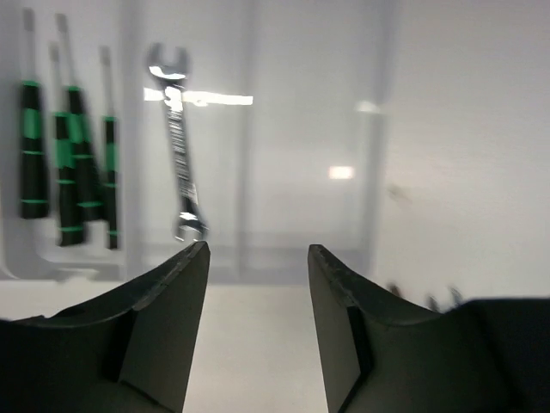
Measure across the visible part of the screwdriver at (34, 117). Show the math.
True size ≈ 12.6 cm
Edges: (34, 39), (34, 218)
Size in pixels = 218 − 39 = 179 px
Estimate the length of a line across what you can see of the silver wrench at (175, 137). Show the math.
True size ≈ 12.1 cm
Edges: (168, 66), (186, 230)
Size in pixels = √((186 − 168)² + (230 − 66)²) = 165 px
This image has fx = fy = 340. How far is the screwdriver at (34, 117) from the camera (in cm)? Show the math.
Depth = focal length × true size / size in pixels = 340 × 12.6 / 179 = 23.9 cm
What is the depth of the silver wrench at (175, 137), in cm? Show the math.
Depth = focal length × true size / size in pixels = 340 × 12.1 / 165 = 24.9 cm
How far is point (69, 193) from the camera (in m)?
0.239
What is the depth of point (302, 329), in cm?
28.8
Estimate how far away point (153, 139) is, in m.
0.249
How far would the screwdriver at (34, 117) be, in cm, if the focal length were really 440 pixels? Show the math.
Depth = focal length × true size / size in pixels = 440 × 12.6 / 179 = 31.0 cm
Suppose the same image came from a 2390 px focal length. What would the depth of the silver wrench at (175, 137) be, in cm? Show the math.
Depth = focal length × true size / size in pixels = 2390 × 12.1 / 165 = 175.3 cm
